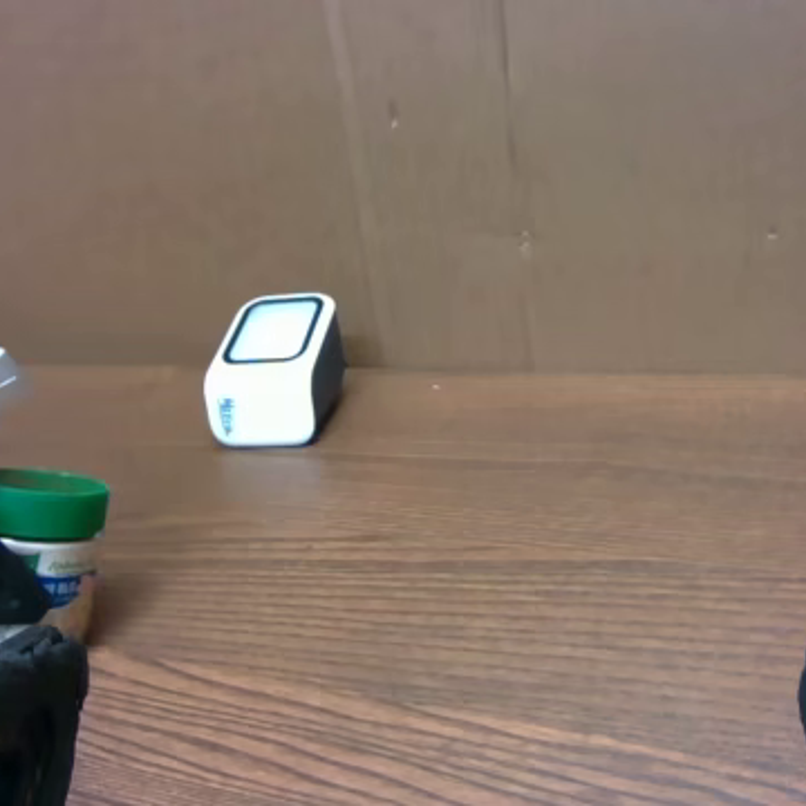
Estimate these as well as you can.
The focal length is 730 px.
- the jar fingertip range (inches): 12.9
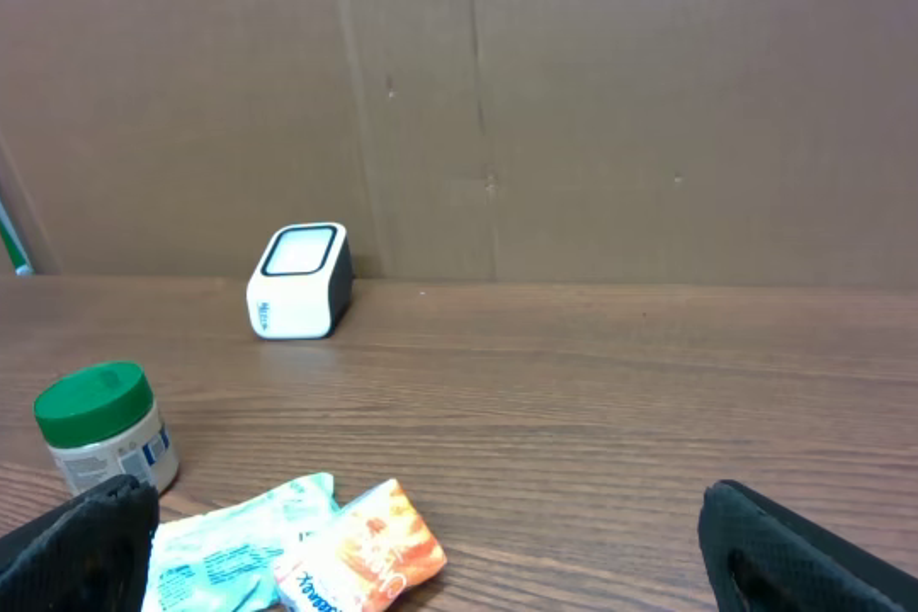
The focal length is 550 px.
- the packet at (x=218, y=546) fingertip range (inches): 9.9
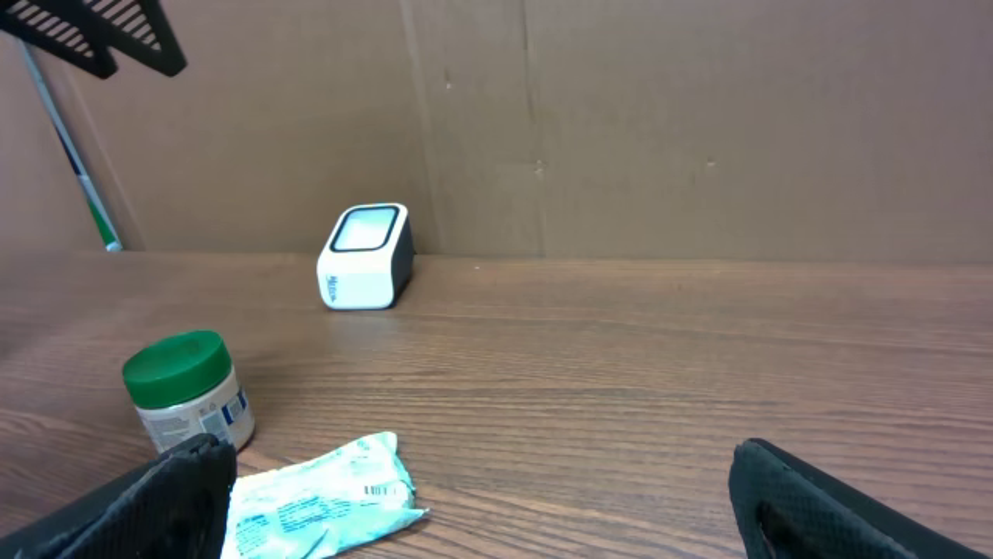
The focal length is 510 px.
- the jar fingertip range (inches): 12.7
